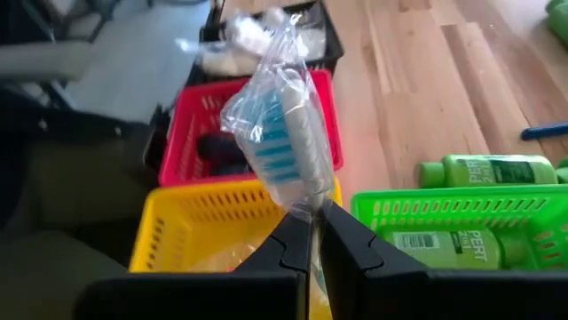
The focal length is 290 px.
Prompt: Give me the depth of the yellow basket at x=200, y=233. I need it in cm. Tell me briefly.
Response: Estimated at 26.2 centimetres.

Prompt: Quick check: how far is pixel x=361, y=139 from the yellow basket at x=200, y=233, in cm? Tell me briefly.
Response: My estimate is 18.2 centimetres.

Prompt: Between pixel x=368, y=181 and pixel x=121, y=20, what's closest to the camera? Tell me briefly.
Response: It's pixel x=368, y=181.

Prompt: Estimate, in the real 3D scene, the distance from pixel x=31, y=25 to pixel x=460, y=211. I need it in cm. Tell me briefly.
Response: About 290.3 centimetres, straight-line.

Prompt: Camera-to-pixel x=31, y=25 range, in cm? Tell me briefly.
Response: Estimated at 205.7 centimetres.

Prompt: Along the viewing direction, how far away is pixel x=361, y=139, in cm? Tell me briefly.
Response: 29.4 centimetres or so.

Prompt: Find the depth of pixel x=460, y=211. I need it in cm. Tell me briefly.
Response: 20.8 centimetres from the camera.

